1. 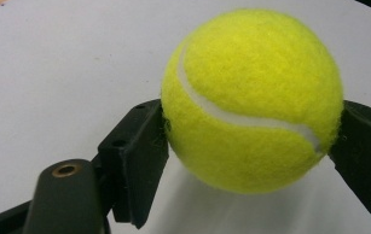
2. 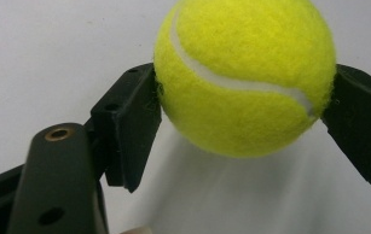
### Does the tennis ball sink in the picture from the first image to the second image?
No.

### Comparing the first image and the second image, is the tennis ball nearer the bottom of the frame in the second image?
No.

